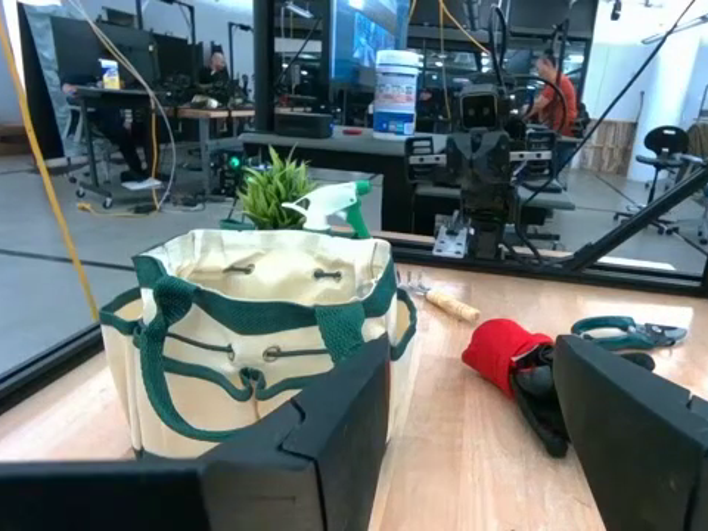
Prompt: Which one is the hand closer to, the bag at pixel (208, 351) or the red glove at pixel (500, 341)?
Response: bag

